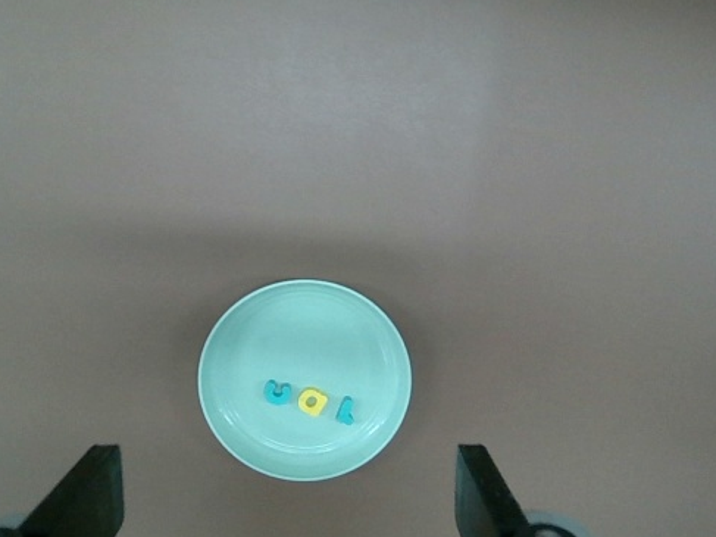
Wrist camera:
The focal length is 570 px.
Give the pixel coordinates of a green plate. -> (x=300, y=325)
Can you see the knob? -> no
